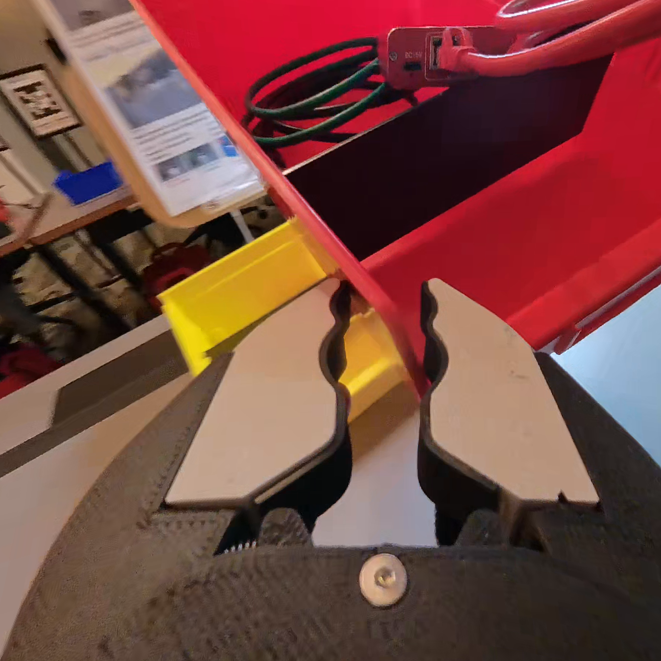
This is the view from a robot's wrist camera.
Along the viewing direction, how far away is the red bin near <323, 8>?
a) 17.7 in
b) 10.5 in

b) 10.5 in

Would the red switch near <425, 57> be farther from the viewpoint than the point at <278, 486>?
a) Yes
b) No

a) Yes

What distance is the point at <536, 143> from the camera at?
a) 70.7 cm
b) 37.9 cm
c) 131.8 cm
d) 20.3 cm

d) 20.3 cm

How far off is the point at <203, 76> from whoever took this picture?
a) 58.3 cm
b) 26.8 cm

b) 26.8 cm

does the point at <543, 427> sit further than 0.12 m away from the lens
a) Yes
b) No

b) No

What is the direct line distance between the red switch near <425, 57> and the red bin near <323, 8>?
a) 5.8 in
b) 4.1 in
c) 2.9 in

a) 5.8 in

